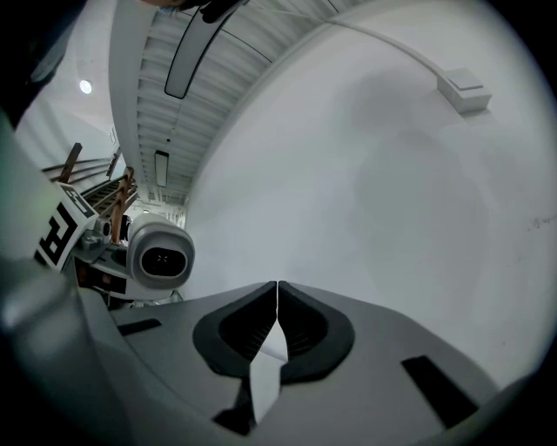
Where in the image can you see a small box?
(466,88)

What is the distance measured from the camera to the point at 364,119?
21.8 cm

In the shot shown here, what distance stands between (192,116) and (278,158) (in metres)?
1.67

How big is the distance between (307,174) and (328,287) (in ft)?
0.89

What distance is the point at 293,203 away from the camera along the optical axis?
1.135 ft

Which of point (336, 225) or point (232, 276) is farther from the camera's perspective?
point (232, 276)

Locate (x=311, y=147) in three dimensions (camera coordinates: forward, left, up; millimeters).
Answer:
(321, -85, 197)

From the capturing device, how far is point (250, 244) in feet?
1.56

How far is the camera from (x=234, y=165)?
0.70m

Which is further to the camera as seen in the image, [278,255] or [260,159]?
[260,159]

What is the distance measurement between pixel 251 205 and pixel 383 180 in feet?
1.41

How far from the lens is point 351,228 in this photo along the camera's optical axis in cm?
23.2

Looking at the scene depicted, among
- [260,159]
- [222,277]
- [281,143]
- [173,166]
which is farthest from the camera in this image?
[173,166]

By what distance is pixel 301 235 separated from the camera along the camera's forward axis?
1.033 ft

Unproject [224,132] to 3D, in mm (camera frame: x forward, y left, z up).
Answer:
(1114, 552, 882)

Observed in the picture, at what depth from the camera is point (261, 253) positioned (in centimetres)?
42.0

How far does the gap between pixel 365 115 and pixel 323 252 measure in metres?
0.32

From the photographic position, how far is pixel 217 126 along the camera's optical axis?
140.9 centimetres
